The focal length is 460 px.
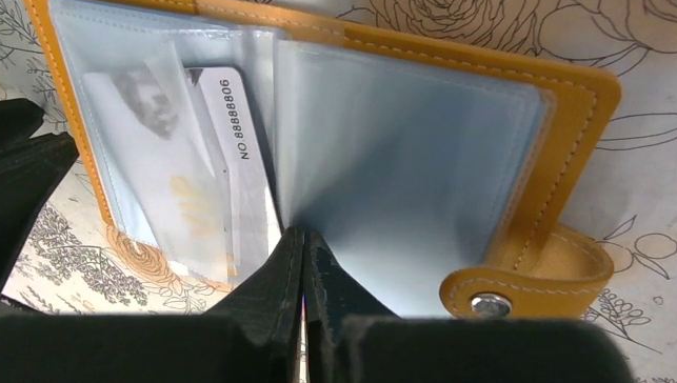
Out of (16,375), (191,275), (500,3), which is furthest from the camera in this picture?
(191,275)

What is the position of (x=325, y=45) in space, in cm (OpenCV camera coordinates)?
(-0.3, -3.5, 11.0)

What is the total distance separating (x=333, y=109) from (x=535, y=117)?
0.05 meters

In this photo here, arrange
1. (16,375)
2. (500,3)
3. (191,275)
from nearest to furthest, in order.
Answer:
1. (16,375)
2. (500,3)
3. (191,275)

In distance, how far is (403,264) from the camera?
13.7 centimetres

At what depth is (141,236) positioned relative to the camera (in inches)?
6.81

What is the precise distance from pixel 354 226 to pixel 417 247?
0.063ft

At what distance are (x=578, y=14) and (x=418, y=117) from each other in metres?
0.04

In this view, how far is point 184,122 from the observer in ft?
0.44

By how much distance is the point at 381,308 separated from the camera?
0.09 metres

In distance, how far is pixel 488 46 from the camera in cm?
10.1

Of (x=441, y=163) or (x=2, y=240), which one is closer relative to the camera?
(x=441, y=163)

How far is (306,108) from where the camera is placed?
4.75 inches

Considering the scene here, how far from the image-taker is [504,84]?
99 mm

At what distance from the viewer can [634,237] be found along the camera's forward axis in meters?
0.12

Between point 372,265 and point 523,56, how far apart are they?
7.4 centimetres

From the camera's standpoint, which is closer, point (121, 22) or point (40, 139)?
point (121, 22)

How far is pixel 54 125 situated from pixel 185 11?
0.312ft

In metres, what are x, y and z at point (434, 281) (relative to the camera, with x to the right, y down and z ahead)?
(0.028, 0.026, 0.137)

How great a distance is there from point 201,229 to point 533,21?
11.9cm

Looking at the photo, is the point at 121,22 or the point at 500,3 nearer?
the point at 500,3

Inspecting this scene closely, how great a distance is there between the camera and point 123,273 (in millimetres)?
221

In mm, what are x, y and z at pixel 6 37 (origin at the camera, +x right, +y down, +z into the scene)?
(-120, -56, 153)
